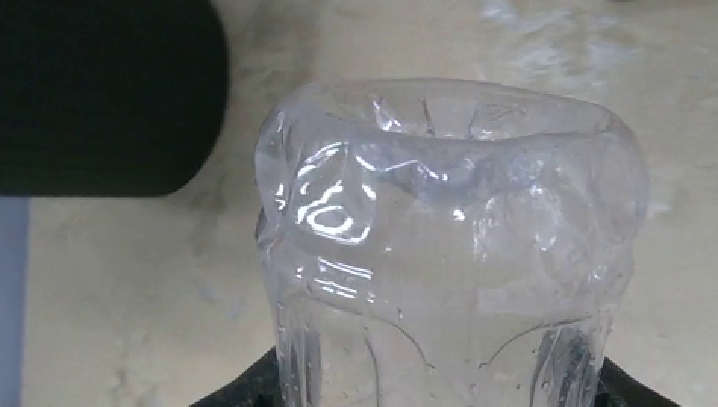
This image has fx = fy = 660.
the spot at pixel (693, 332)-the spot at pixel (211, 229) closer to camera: the spot at pixel (693, 332)
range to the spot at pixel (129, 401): 60.2 cm
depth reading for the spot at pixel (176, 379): 55.9 cm
